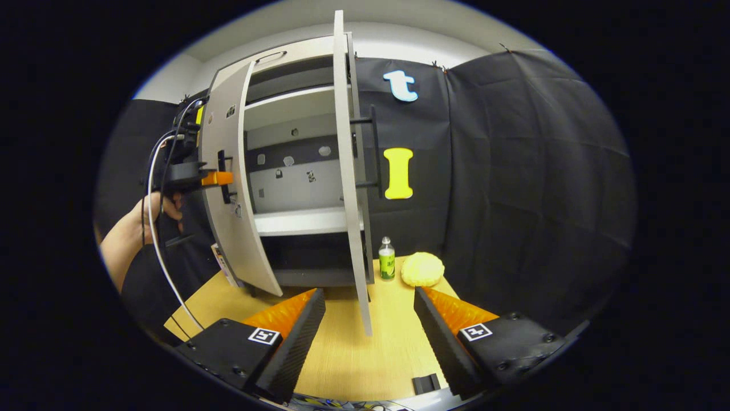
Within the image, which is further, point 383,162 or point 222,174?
point 383,162

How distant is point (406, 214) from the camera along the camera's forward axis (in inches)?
39.13

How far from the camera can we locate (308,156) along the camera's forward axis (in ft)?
2.338

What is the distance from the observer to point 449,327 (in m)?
0.075

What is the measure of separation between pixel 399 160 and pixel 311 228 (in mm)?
601

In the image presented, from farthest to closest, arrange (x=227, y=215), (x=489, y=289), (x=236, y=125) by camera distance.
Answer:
1. (x=489, y=289)
2. (x=227, y=215)
3. (x=236, y=125)

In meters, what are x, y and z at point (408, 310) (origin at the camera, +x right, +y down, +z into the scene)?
(0.140, 0.383, 0.515)

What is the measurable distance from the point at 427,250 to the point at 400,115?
3.069ft

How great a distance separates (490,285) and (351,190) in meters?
1.133

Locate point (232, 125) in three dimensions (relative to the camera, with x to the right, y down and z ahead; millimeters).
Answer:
(-312, -222, 295)

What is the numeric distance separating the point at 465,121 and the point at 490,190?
0.469 metres

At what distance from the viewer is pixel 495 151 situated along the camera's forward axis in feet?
2.368

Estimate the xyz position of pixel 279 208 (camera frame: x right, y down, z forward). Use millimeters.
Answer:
(-400, -7, 773)

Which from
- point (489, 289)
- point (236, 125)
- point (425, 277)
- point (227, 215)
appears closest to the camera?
point (236, 125)

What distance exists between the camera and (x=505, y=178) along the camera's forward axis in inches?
27.97

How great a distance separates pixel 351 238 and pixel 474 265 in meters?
1.069

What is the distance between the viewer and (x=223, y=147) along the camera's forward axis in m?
0.324

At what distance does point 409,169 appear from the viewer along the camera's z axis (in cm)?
92.1

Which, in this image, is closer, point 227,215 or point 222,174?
point 222,174

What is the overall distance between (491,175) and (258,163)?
3.764ft

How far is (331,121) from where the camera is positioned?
0.681 meters

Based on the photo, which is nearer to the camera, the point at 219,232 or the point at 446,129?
the point at 219,232

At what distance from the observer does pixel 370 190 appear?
2.977 ft
